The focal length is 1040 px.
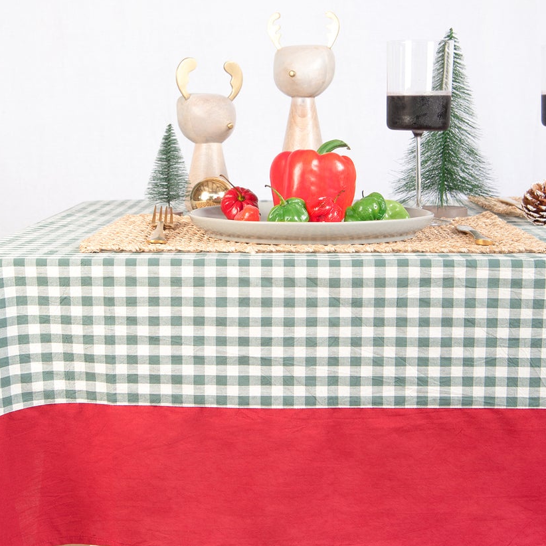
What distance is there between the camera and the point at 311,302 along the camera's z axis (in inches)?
47.4

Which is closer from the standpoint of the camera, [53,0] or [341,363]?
[341,363]

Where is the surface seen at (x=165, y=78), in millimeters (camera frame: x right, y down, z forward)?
(-314, -568, 3096)

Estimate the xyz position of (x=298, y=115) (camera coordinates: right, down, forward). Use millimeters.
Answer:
(39, -243, 1648)

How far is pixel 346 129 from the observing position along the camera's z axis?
311cm

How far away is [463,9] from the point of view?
307cm

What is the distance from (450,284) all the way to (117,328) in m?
0.39

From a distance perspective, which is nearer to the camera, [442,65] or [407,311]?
[407,311]

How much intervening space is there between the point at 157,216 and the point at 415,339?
428mm

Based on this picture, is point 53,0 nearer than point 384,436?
No

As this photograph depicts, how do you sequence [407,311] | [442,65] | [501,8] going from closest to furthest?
1. [407,311]
2. [442,65]
3. [501,8]

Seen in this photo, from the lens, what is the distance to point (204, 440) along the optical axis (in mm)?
1226

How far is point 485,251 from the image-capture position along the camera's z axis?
4.07 ft

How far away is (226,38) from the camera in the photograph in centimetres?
305

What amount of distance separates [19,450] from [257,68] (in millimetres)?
2028

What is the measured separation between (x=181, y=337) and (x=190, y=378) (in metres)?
0.05

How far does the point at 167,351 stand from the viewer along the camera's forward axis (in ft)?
3.99

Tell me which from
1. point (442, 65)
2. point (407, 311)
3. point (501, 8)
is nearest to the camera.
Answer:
point (407, 311)

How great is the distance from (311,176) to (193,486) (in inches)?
18.2

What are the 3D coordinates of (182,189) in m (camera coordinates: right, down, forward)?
(-0.15, -0.14, 1.79)

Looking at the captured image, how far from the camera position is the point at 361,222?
1.28 meters

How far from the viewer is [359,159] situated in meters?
3.09

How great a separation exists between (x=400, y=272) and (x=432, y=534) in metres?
0.32
